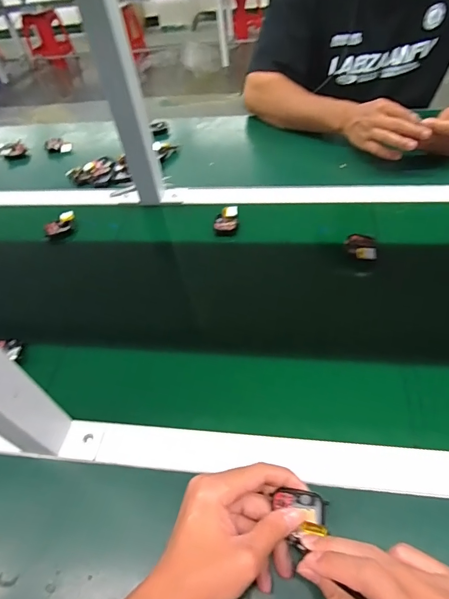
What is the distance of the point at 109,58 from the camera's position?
50.9 centimetres

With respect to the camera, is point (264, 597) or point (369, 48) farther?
point (369, 48)

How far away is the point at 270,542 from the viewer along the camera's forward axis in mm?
285

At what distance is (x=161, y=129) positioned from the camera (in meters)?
0.857

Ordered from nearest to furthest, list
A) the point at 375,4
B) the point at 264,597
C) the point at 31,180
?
the point at 264,597 → the point at 375,4 → the point at 31,180

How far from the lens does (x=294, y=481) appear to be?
0.311 metres

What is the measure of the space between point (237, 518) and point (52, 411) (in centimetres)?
20.7

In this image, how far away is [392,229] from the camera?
22.43 inches

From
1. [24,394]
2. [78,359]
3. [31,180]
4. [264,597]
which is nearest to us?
[264,597]

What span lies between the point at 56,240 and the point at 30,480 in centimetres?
39.6

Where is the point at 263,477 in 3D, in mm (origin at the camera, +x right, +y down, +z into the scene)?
(32, 145, 304)

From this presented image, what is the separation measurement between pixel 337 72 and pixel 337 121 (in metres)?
0.209

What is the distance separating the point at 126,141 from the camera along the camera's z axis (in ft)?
1.941

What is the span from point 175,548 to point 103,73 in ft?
1.829

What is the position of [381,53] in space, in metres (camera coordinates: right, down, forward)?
(0.323, -0.505, 0.788)

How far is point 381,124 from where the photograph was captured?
24.49 inches

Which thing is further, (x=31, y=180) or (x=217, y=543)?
(x=31, y=180)

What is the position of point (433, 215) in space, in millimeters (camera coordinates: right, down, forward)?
(315, -125, 568)

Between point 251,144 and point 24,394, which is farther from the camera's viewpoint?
point 251,144

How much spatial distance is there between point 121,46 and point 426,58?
640mm

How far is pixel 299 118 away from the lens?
748 millimetres

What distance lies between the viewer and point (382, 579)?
8.61 inches

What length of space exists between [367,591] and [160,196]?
23.71 inches
